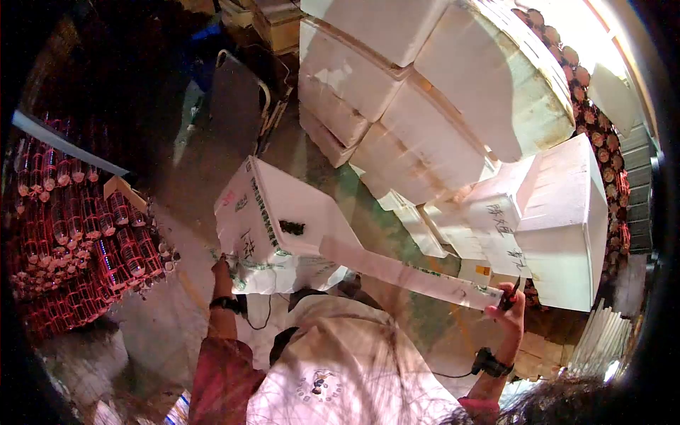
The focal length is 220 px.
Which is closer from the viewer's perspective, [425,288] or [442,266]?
[425,288]

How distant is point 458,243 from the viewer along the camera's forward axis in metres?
1.110

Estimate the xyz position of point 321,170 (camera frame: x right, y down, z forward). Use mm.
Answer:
(-83, -256, 1469)

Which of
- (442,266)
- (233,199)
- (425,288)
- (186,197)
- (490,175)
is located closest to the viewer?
(425,288)

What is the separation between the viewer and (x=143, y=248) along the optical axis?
1050mm

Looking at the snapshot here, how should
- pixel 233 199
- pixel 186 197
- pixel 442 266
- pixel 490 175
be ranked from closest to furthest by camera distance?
pixel 490 175, pixel 233 199, pixel 186 197, pixel 442 266

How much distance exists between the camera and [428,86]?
548mm

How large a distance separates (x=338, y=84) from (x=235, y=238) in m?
0.693

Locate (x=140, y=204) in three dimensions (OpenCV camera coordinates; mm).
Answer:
(-1390, -29, 1098)

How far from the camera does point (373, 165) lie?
1192 millimetres

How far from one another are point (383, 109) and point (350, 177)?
73.6cm

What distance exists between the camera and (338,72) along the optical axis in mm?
703

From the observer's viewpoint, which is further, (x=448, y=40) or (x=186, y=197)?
(x=186, y=197)

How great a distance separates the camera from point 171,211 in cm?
122.2

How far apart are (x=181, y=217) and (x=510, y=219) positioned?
1818 mm

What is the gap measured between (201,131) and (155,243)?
0.857 meters

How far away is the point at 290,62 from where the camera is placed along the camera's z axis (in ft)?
3.317

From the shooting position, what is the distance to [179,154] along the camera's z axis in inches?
49.33

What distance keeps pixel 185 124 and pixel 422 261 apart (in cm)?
211.1

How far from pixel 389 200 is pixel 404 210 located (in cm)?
12.1

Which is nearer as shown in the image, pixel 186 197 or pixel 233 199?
pixel 233 199

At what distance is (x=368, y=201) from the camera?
1501 mm

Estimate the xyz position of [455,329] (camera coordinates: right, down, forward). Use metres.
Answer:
(1.078, 1.071, 1.487)
